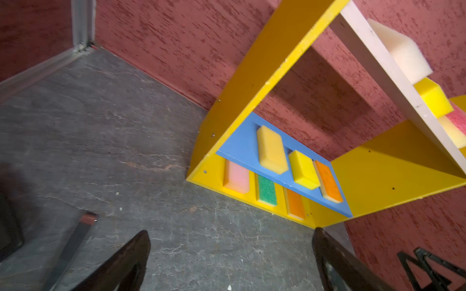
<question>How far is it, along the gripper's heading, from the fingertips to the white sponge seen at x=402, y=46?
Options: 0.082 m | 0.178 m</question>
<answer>0.178 m</answer>
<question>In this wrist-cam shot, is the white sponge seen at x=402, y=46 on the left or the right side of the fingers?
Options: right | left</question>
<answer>right</answer>
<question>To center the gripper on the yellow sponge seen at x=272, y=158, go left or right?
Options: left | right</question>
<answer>right</answer>
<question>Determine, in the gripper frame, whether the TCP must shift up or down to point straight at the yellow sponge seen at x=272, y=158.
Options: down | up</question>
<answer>down</answer>
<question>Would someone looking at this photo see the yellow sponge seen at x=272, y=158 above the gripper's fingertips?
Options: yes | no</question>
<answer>yes</answer>
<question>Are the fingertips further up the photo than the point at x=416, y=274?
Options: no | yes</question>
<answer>yes</answer>
